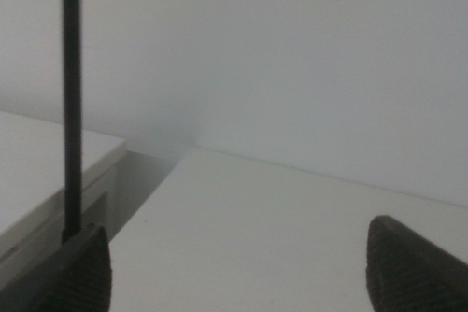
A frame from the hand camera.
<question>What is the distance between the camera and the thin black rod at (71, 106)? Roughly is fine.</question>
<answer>Approximately 46 centimetres.</answer>
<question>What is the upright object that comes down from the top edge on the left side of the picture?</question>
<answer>It is a thin, straight rod.</answer>
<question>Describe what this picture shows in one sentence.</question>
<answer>A bare white surface lies in front of a plain pale wall, with a pale piece of furniture and a vertical black rod on the left and dark gripper fingers at the bottom corners.</answer>
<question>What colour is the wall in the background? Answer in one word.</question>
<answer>White</answer>
